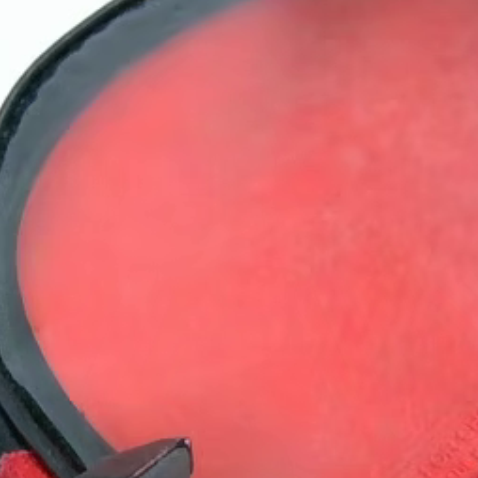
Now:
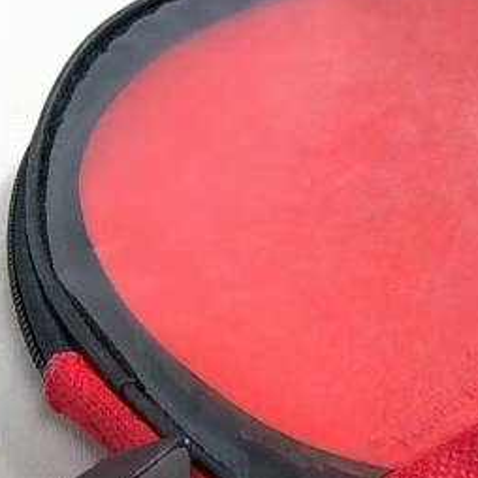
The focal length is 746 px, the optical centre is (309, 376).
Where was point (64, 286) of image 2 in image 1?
[12, 376]
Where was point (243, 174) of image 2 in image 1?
[193, 228]
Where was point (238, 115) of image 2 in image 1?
[185, 164]
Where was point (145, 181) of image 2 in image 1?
[94, 248]
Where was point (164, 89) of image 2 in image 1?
[109, 144]
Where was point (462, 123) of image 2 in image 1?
[415, 149]
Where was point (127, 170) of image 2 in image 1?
[74, 238]
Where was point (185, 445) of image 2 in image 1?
on the gripper
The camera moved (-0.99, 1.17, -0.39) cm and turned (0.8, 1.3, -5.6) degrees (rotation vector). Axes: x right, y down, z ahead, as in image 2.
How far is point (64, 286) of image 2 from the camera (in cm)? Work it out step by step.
In image 1: (12, 376)
Lens distortion: small
Without the rotation = (12, 376) rotated by (-0.8, -1.3, 5.6) degrees = (-7, 356)
Parallax in x = -7 - 64 = -71 px
Pixels from centre = -7 - 309 = -316 px
Depth = (focal length · move right - pixels from centre · move ahead) / parallax = (746 · (-0.99) - (-316) · (-0.39)) / (-71) = (-738.54 - 123.24) / (-71) = -861.78 / (-71) = 12.1 cm
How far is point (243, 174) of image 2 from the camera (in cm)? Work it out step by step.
In image 1: (193, 228)
Lens distortion: small
Without the rotation = (193, 228) rotated by (-0.8, -1.3, 5.6) degrees = (191, 227)
Parallax in y = 227 - 174 = 53 px
Pixels from centre = 227 - 376 = -149 px
Depth = (focal length · move down - pixels from centre · move ahead) / parallax = (746 · 1.17 - (-149) · (-0.39)) / 53 = (872.82 - 58.11) / 53 = 814.71 / 53 = 15.4 cm
